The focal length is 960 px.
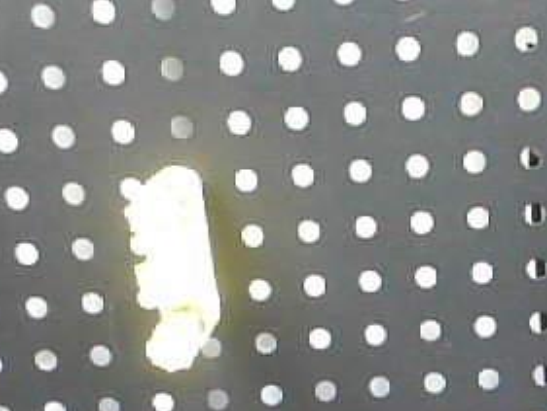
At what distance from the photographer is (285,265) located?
0.277 meters

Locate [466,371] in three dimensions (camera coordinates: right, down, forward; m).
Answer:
(0.056, 0.048, 0.276)

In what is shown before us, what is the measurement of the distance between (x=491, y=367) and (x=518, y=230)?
4.1 cm

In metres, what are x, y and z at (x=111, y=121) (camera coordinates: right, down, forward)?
(-0.044, -0.023, 0.276)

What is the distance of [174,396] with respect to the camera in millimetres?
290

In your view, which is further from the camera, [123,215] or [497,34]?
[123,215]

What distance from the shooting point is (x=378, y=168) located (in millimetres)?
268

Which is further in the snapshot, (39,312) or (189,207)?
(39,312)

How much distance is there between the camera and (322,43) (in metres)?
0.264

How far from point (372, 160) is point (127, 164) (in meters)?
0.068

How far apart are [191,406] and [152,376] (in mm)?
14

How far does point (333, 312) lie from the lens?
278 mm

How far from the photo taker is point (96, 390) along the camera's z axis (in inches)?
11.54

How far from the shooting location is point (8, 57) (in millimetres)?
277

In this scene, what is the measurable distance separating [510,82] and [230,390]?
0.121 metres

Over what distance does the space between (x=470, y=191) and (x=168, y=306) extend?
3.47 inches

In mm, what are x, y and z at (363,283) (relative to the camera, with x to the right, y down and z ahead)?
(26, 22, 276)

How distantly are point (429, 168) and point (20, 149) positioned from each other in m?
0.114

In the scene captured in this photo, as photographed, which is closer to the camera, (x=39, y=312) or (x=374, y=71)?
(x=374, y=71)

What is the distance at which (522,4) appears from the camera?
0.837 ft

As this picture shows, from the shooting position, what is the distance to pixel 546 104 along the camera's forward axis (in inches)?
10.21
